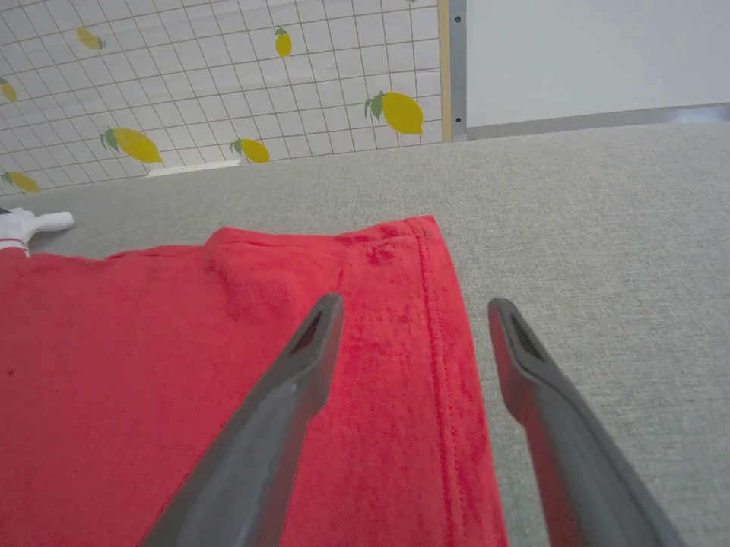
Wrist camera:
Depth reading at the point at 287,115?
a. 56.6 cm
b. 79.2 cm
b
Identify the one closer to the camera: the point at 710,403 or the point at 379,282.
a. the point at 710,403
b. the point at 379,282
a
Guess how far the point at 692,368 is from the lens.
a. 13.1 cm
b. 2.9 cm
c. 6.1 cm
a
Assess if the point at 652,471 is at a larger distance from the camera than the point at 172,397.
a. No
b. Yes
a
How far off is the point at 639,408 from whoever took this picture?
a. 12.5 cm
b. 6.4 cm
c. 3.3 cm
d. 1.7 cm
a
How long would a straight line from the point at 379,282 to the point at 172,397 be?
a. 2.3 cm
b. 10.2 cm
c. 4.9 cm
b
